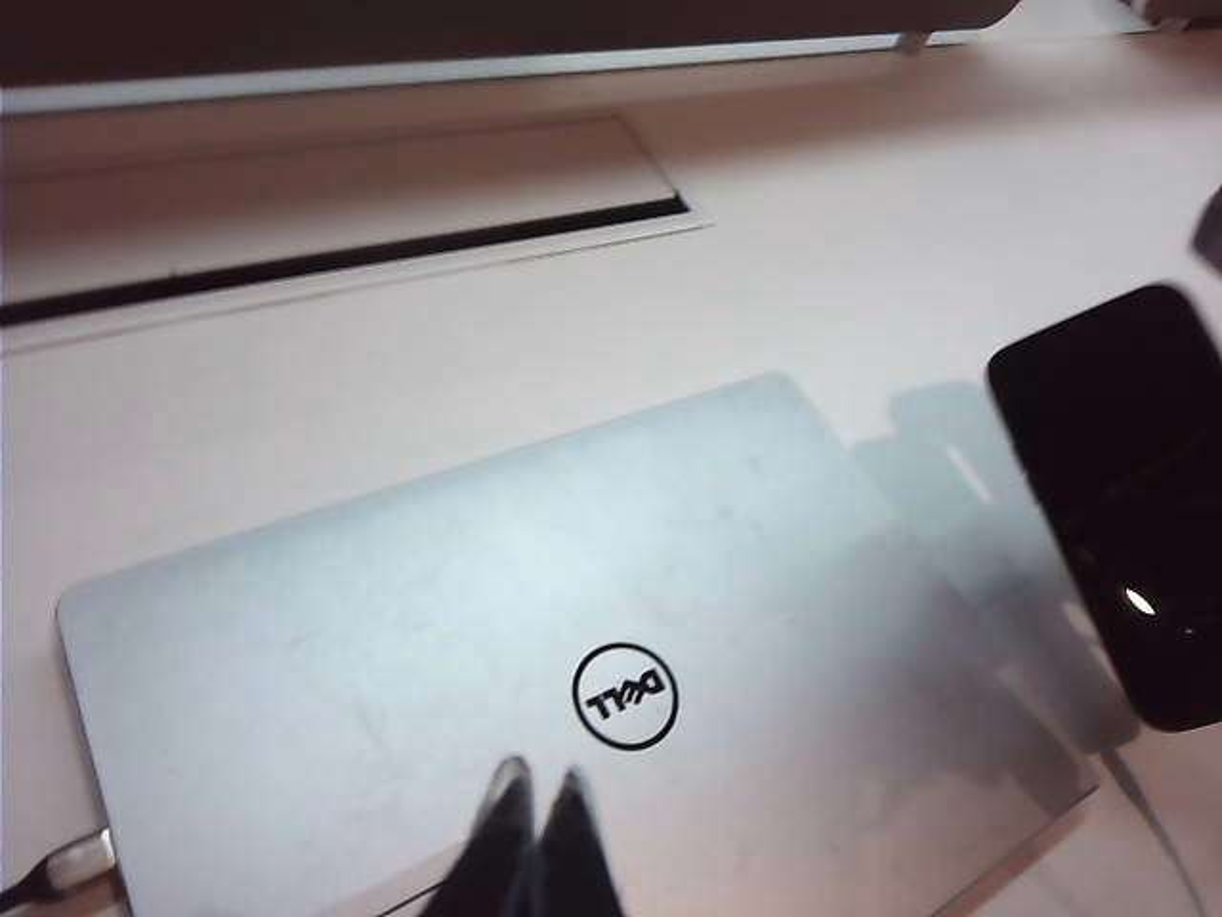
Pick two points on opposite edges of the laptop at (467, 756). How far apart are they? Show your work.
True size ≈ 32.5 cm
Edges: (119, 860), (968, 607)
Size in the image = sqrt((968 - 119)^2 + (860 - 607)^2) = 886 px
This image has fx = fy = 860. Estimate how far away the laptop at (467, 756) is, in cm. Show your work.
Distance from the camera = focal length * true size / size in the image = 860 * 32.5 / 886 = 31.5 cm
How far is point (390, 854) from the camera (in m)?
0.27
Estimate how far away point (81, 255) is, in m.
0.40
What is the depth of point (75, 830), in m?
0.27
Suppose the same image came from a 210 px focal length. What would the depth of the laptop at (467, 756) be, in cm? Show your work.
Distance from the camera = focal length * true size / size in the image = 210 * 32.5 / 886 = 7.7 cm
